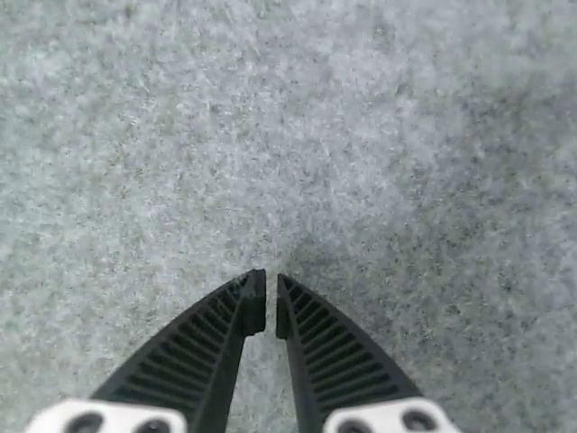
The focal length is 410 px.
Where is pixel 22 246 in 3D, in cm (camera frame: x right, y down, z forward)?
(-10.2, 1.1, 15.2)

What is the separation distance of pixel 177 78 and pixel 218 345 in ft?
0.361

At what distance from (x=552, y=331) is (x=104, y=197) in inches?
6.59

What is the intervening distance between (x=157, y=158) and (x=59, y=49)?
0.064 meters

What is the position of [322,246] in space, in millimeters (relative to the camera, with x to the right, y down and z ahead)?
(9, 11, 147)

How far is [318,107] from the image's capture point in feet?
0.514

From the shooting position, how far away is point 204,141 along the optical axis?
15.6 centimetres

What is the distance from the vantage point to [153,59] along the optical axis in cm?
16.3

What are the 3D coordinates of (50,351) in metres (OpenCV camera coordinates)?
(-0.088, 0.048, 0.145)

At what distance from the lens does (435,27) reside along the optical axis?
161 mm

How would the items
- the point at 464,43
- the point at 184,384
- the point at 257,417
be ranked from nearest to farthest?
the point at 184,384 < the point at 257,417 < the point at 464,43

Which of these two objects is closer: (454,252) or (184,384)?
(184,384)

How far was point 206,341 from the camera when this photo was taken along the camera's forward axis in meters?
0.099

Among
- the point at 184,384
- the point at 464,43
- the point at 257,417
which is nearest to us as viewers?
the point at 184,384

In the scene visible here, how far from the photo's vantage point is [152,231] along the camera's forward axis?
15.1cm

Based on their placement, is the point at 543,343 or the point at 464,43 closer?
the point at 543,343

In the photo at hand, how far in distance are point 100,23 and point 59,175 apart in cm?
6.5

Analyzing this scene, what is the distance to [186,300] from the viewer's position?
146mm

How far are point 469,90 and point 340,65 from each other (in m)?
0.050

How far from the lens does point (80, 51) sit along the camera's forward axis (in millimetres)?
165

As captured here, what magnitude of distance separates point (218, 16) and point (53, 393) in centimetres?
15.4

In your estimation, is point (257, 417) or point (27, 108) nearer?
point (257, 417)

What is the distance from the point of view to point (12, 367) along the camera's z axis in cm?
14.4
